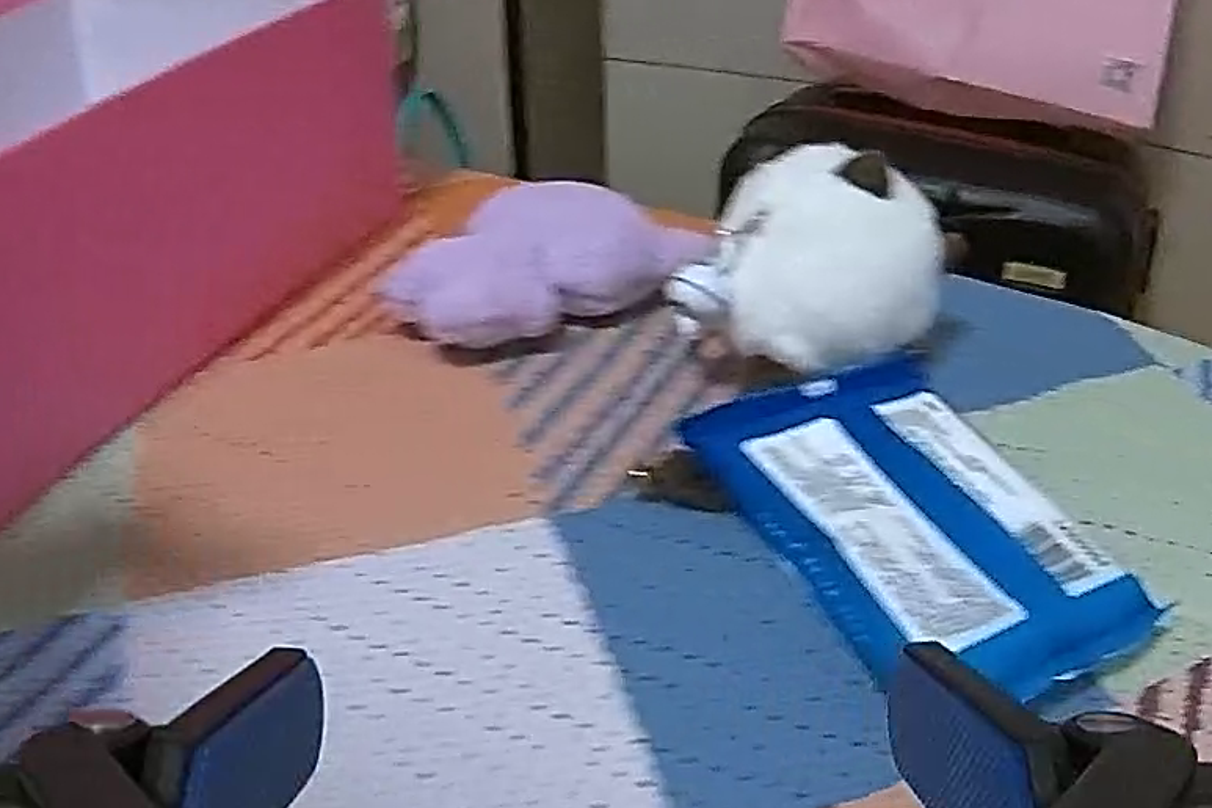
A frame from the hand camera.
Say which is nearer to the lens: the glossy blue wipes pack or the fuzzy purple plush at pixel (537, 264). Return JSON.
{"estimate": "glossy blue wipes pack"}
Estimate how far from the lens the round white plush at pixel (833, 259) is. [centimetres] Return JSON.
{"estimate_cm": 35.5}
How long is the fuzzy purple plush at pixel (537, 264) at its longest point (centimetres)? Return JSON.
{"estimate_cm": 10.2}
